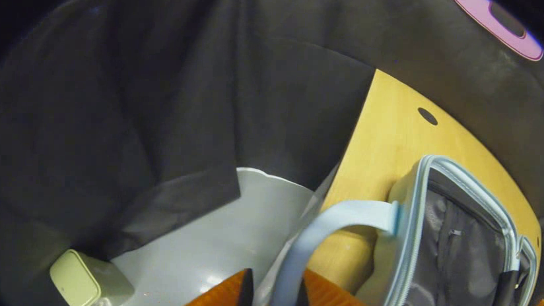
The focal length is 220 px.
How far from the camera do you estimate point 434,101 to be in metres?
0.420

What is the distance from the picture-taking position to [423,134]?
0.986 feet

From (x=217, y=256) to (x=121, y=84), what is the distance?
2.310 feet

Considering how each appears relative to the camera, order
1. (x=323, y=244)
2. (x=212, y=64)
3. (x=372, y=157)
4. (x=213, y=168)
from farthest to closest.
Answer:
(x=213, y=168)
(x=212, y=64)
(x=372, y=157)
(x=323, y=244)

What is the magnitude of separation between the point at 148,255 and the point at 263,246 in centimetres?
46.5

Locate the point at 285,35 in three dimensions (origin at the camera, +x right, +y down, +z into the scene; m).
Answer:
(0.031, -0.336, 0.449)

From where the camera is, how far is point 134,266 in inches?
22.66

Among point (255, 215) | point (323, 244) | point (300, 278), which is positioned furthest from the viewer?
point (255, 215)

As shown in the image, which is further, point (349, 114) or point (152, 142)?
point (349, 114)

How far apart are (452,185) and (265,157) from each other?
71.3 cm

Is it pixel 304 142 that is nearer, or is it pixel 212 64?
pixel 212 64

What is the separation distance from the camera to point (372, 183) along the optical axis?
0.201 metres

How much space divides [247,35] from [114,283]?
0.949 metres

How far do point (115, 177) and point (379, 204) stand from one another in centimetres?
56.4

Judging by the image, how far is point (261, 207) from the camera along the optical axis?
84.3 cm

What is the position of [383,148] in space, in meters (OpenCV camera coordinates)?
(0.143, -0.011, 0.245)

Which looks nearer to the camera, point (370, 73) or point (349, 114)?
point (370, 73)

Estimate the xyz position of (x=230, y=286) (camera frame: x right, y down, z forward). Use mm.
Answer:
(-24, 83, 93)

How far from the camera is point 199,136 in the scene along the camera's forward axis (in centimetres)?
57.9

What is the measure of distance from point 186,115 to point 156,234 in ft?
1.700

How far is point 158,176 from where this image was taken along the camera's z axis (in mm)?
564

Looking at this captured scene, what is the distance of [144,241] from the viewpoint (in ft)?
2.071

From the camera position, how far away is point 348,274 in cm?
12.9
